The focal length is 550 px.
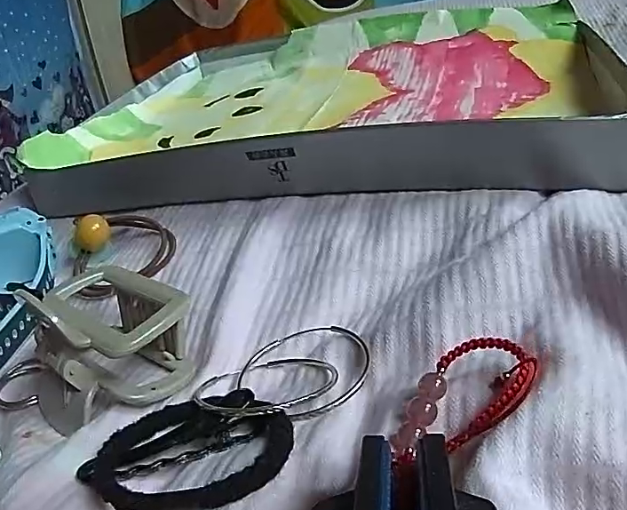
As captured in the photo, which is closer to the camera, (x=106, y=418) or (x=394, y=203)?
(x=106, y=418)

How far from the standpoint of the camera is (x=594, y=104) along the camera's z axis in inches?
11.29

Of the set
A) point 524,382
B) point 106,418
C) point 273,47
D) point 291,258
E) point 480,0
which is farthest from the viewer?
point 480,0

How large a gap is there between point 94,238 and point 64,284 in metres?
0.070

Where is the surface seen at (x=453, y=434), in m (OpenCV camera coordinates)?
(0.035, 0.045, 0.129)

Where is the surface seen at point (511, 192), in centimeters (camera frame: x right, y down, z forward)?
(8.3, -2.8, 22.1)

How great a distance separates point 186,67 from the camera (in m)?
0.486

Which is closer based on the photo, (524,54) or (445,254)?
(445,254)

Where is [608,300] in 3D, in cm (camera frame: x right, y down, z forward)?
(9.1, 1.3, 15.1)

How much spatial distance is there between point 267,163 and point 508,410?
0.535ft

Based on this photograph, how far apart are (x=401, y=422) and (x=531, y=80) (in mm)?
285

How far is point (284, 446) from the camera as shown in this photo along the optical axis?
5.15 inches

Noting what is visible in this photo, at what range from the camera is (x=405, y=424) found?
0.136 metres

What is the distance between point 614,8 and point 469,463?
1.567ft

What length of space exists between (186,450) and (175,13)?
4.877ft

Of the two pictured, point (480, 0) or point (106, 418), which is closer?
point (106, 418)

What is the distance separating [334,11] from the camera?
1.398m

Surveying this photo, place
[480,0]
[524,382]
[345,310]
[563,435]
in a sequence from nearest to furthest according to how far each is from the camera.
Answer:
[563,435] → [524,382] → [345,310] → [480,0]

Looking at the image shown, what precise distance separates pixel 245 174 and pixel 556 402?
18.0 cm

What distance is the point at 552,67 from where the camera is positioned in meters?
0.344

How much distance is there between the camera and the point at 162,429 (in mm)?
149

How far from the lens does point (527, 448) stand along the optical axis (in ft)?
0.365

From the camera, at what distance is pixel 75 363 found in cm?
16.2
